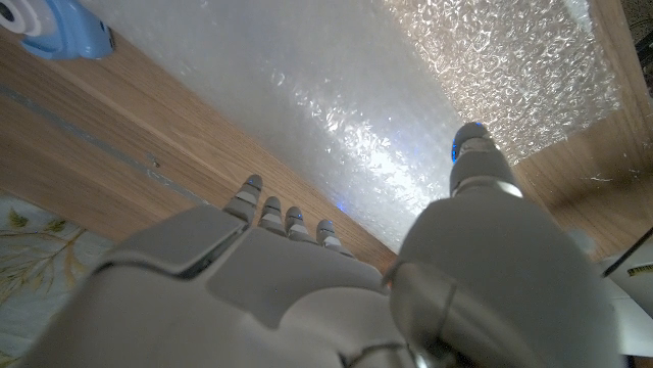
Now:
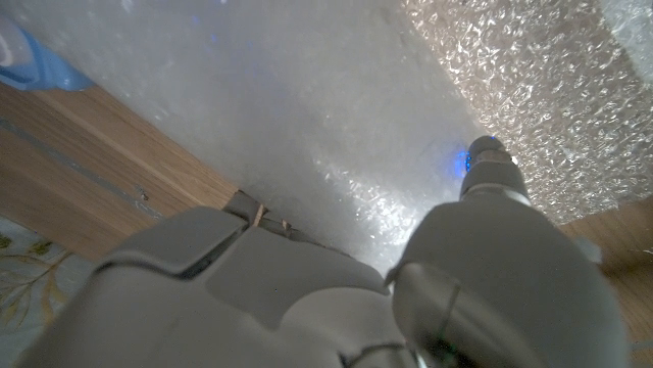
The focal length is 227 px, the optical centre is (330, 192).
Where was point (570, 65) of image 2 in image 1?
[519, 12]
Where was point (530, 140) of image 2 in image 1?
[491, 82]
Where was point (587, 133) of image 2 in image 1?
[537, 72]
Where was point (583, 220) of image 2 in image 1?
[540, 153]
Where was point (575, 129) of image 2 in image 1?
[527, 69]
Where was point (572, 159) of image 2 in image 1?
[527, 97]
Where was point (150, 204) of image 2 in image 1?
[161, 172]
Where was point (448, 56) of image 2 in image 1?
[419, 9]
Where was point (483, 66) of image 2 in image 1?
[448, 17]
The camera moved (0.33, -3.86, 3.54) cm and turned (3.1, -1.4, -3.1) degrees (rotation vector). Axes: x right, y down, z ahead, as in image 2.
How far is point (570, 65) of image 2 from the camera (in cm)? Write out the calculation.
In image 1: (519, 12)
Lens distortion: small, but non-square pixels can throw off triangulation
Estimated depth ≈ 15.7 cm
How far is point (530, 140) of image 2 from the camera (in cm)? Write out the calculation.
In image 1: (491, 82)
Lens distortion: small, but non-square pixels can throw off triangulation
Estimated depth ≈ 18.5 cm
